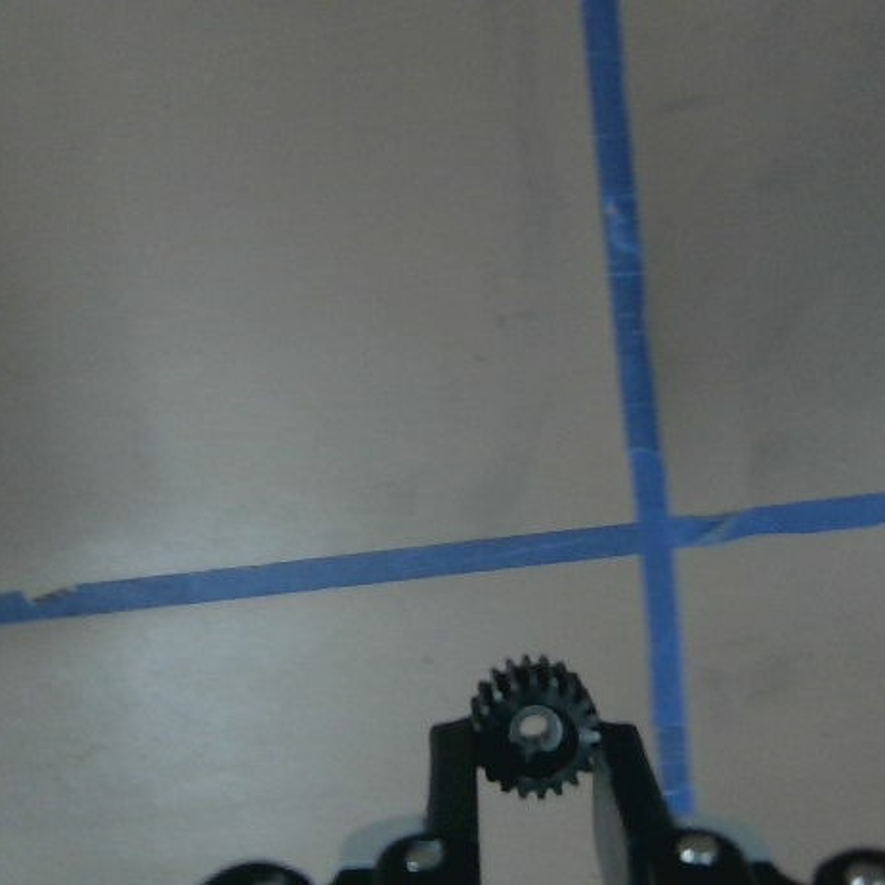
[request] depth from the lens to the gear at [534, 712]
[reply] 15.1 centimeters
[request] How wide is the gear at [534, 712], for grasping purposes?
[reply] 2.1 centimeters
